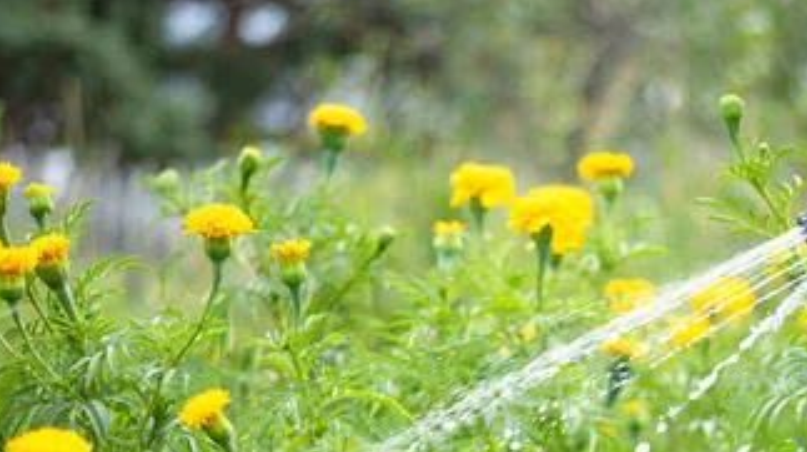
camera range to the green stem at (183, 350) = 1.22 meters.
camera range to the point at (21, 400) = 1.23 meters.
camera range to the point at (443, 388) = 1.35 meters.
camera range to the point at (603, 365) = 1.35 meters.
camera range to the point at (76, 400) = 1.21 meters.
the green stem at (183, 350) to the point at (603, 365) dist = 0.28 meters.
